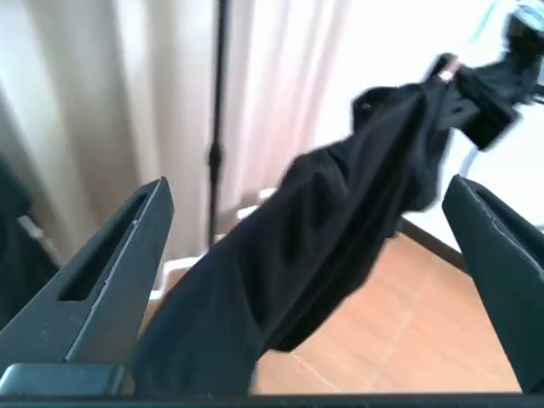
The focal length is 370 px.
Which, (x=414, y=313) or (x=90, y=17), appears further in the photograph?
(x=414, y=313)

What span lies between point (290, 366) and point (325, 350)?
145 millimetres

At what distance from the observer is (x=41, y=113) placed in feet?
2.220

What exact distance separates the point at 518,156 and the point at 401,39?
57.5 cm

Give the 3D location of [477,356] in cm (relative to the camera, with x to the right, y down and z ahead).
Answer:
(78.2, 57.9, 135.9)

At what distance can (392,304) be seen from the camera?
147.6cm

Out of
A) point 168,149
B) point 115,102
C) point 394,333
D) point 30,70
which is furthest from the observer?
point 394,333

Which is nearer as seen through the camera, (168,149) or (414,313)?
(168,149)

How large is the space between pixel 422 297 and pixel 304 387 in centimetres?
64.6

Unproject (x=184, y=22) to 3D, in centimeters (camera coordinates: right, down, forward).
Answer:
(-19.0, -39.7, 80.2)

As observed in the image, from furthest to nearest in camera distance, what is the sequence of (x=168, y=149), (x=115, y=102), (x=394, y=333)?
1. (x=394, y=333)
2. (x=168, y=149)
3. (x=115, y=102)

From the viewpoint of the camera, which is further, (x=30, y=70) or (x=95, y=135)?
(x=95, y=135)

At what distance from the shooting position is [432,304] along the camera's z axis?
1497 mm

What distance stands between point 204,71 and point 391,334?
3.734 feet

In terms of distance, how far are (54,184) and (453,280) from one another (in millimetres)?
1546

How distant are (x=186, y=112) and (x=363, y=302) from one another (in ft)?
3.272

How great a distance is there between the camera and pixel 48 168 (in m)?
0.751

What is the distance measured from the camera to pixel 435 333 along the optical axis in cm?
140.7

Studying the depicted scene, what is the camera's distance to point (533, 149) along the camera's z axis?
118.5 cm

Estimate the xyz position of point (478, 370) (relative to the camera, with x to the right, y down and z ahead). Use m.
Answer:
(0.767, 0.616, 1.326)

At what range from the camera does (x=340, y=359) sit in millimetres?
1294

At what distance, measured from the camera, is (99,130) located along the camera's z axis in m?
0.791

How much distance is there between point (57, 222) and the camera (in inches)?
33.38
